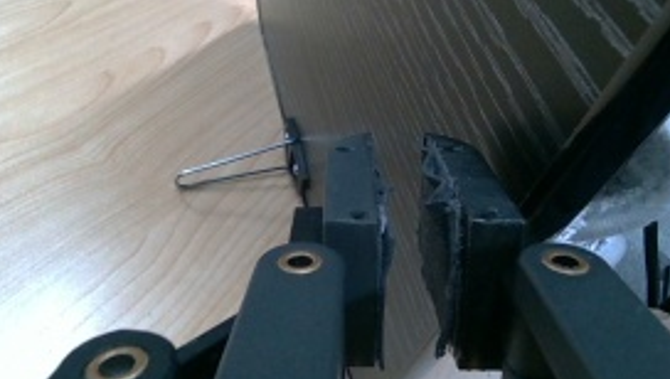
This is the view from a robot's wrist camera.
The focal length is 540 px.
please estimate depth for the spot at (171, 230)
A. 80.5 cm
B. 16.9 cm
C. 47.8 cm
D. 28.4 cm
D.
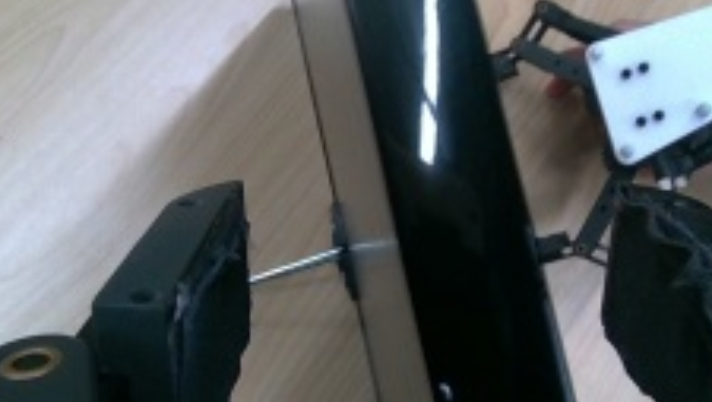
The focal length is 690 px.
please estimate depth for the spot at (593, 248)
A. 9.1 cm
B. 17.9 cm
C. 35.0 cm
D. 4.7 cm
C.
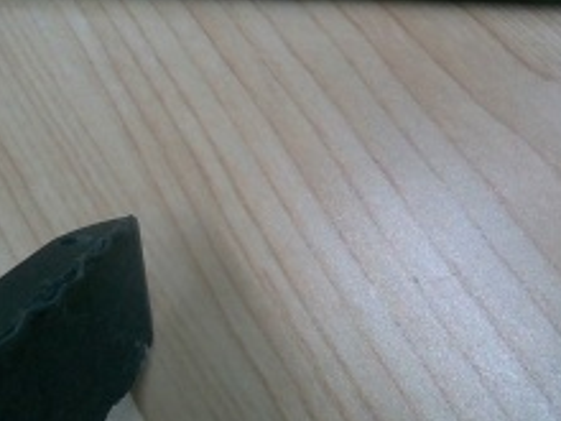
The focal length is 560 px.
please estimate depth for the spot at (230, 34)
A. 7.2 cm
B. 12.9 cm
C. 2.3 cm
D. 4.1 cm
B.
